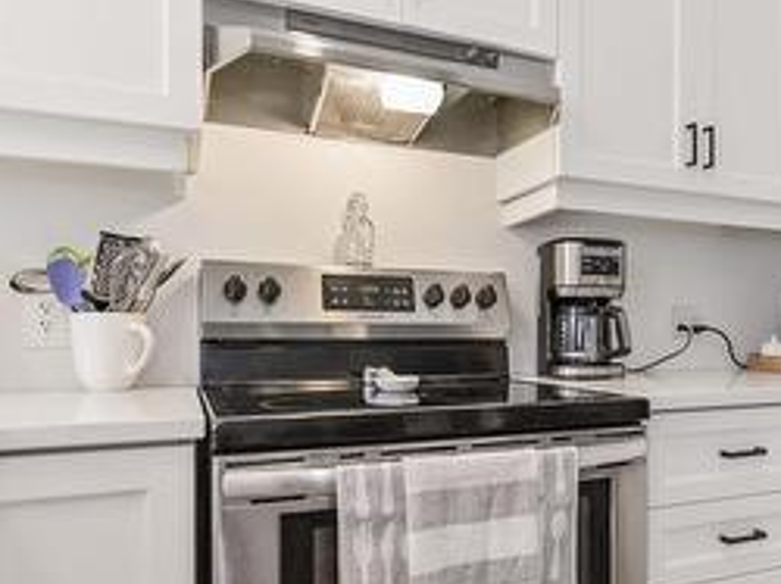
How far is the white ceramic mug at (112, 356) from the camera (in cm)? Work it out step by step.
Opposite edges: (69, 341), (155, 341)
Real size ≈ 17.1 cm
Apparent size = 155 − 69 = 86 px
Focal length ≈ 730 px
Distance from the camera = focal length × real size / apparent size = 730 × 17.1 / 86 = 145.2 cm
